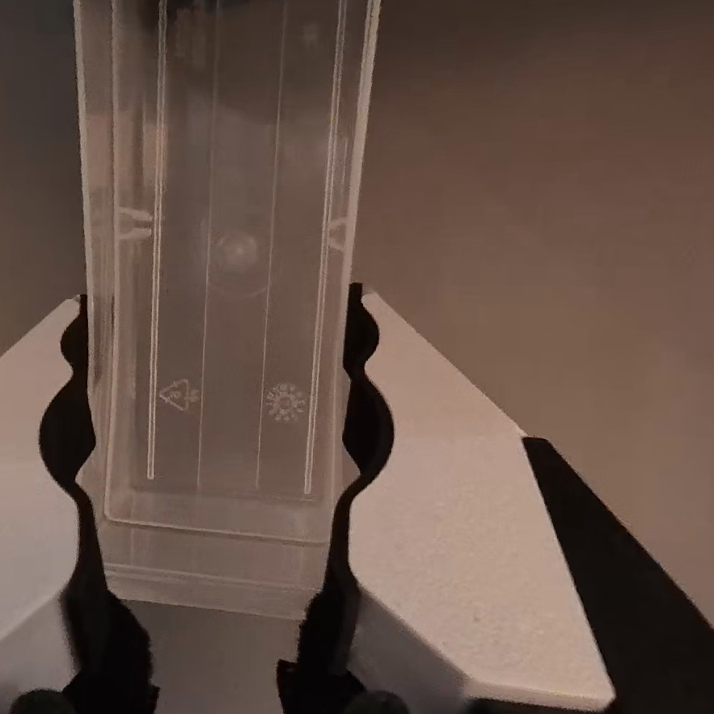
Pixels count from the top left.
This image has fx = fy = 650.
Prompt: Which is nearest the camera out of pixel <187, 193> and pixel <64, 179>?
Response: Pixel <187, 193> is nearer.

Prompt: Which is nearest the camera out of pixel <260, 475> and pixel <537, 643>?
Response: Pixel <537, 643> is nearer.

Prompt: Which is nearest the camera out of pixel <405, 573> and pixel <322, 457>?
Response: Pixel <405, 573> is nearer.

